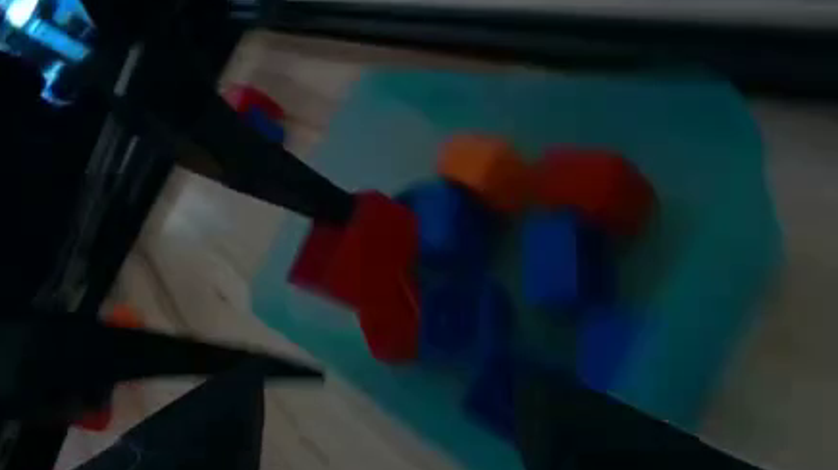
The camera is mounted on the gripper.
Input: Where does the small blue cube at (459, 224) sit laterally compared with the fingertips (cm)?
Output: right 4.2cm
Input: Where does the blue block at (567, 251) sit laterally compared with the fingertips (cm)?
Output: right 7.0cm
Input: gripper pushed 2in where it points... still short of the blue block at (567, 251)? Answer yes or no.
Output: yes
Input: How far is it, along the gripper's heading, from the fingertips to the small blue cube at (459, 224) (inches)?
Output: 6.4in
